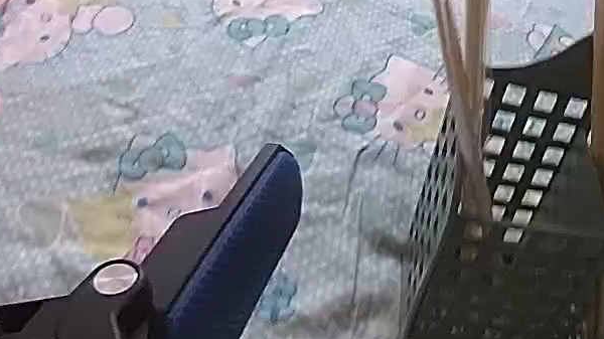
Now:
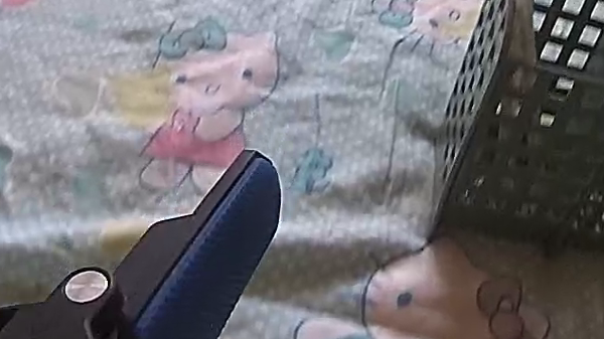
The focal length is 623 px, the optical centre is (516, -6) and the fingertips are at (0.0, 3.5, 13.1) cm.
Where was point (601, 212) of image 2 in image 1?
[575, 323]
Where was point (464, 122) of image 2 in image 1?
[430, 238]
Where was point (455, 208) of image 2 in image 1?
[420, 337]
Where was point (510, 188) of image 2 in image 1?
[475, 318]
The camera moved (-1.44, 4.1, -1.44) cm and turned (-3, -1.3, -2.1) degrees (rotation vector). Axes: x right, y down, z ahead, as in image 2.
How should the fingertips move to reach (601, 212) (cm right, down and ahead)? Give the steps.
Same point in image 1: (575, 323)
Lens distortion: too large to triangulate
Estimated depth ≈ 27.4 cm
Right of the camera ≈ 3.9 cm
Down from the camera ≈ 10.1 cm
From the fingertips = (right, down, depth) − fingertips = (3.9, 10.1, 27.4) − (0.0, 3.5, 13.1) = (3.9, 6.6, 14.3) cm
Between the fingers? no
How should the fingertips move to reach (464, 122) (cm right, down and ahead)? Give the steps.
Same point in image 1: (430, 238)
Lens distortion: too large to triangulate
Estimated depth ≈ 25.5 cm
Right of the camera = (x − centre x) × depth ÷ focal length = (464 − 516) × 25.5 ÷ 623 = -2.1 cm
Down from the camera = (y − centre y) × depth ÷ focal length = (122 − (-6)) × 25.5 ÷ 623 = 5.2 cm
From the fingertips = (right, down, depth) − fingertips = (-2.1, 5.2, 25.5) − (0.0, 3.5, 13.1) = (-2.1, 1.7, 12.4) cm
Between the fingers? no
